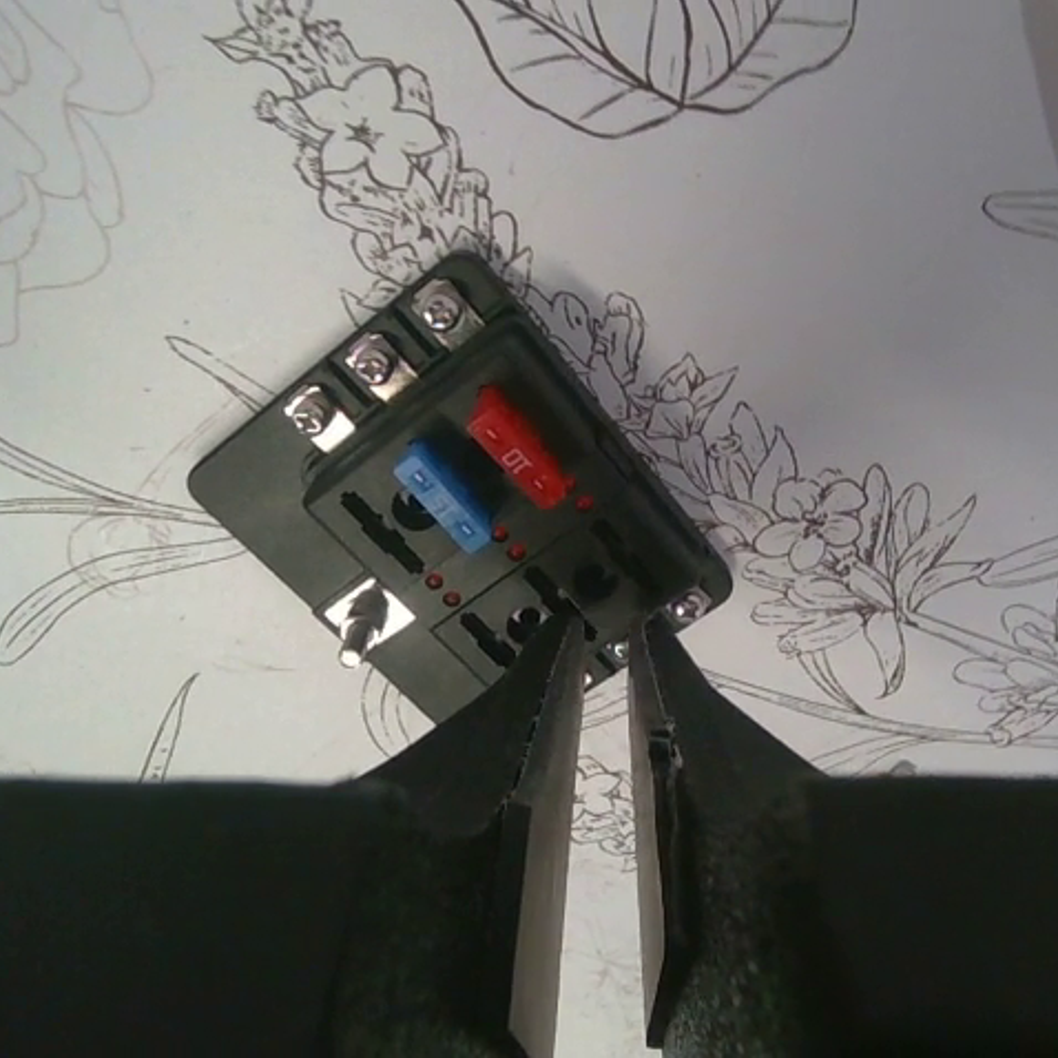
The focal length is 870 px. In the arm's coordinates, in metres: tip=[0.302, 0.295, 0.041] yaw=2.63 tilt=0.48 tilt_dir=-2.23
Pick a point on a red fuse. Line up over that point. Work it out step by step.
Red fuse: at (501, 428)
Going straight down, the gripper lands at: (582, 594)
Offset right in the picture ~ -0.013 m
Offset up in the picture ~ 0.035 m
Picture right, in the arm's axes = (cos(yaw), sin(yaw)) = (cos(2.63), sin(2.63)) = (-0.872, 0.490)
Picture up, in the arm's axes = (-sin(yaw), cos(yaw)) = (-0.490, -0.872)
Move = offset right * picture right + offset up * picture up = -0.013 * (-0.872, 0.490) + 0.035 * (-0.490, -0.872) = (-0.006, -0.037) m
Goal = tip + move = (0.302, 0.295) + (-0.006, -0.037) = (0.296, 0.258) m
Distance to move = sqrt((-0.006)**2 + (-0.037)**2) = 0.037 m
Already lined up (within 0.02 m)? 0.037 >= 0.02, so no
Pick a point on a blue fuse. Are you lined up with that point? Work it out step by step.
Blue fuse: at (421, 470)
Going straight down, the gripper lands at: (582, 594)
Offset right in the picture ~ -0.026 m
Offset up in the picture ~ 0.028 m
Picture right, in the arm's axes = (cos(yaw), sin(yaw)) = (cos(2.63), sin(2.63)) = (-0.872, 0.490)
Picture up, in the arm's axes = (-sin(yaw), cos(yaw)) = (-0.490, -0.872)
Move = offset right * picture right + offset up * picture up = -0.026 * (-0.872, 0.490) + 0.028 * (-0.490, -0.872) = (0.009, -0.037) m
Goal = tip + move = (0.302, 0.295) + (0.009, -0.037) = (0.311, 0.258) m
Distance to move = sqrt(0.009**2 + (-0.037)**2) = 0.038 m
Lined up (within 0.02 m)? 0.038 >= 0.02, so no
